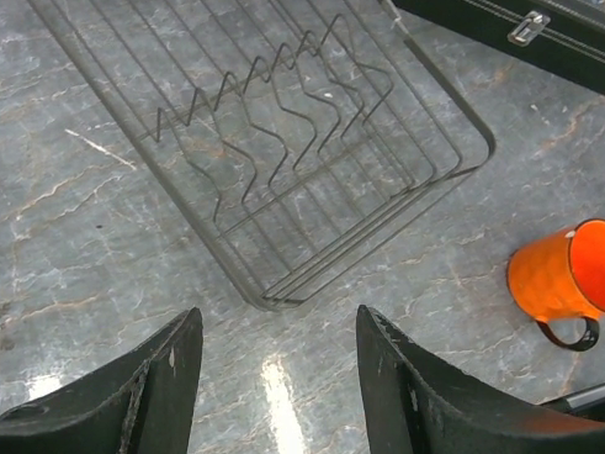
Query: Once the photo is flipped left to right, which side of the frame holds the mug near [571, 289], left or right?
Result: Left.
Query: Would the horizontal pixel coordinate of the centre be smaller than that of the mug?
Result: Yes.
